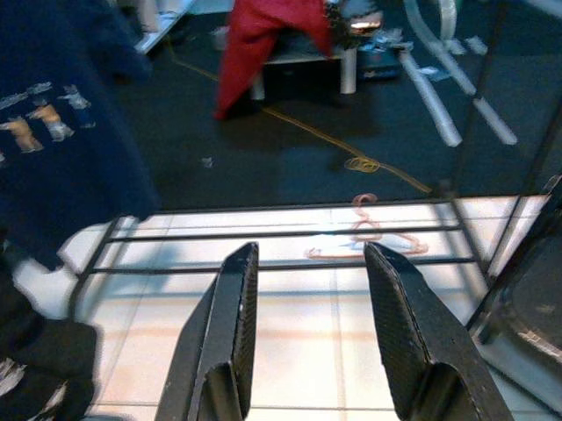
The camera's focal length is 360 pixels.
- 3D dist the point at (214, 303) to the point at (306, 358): 31 inches
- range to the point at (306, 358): 32 inches
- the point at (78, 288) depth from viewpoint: 33 inches
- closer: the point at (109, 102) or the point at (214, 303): the point at (214, 303)
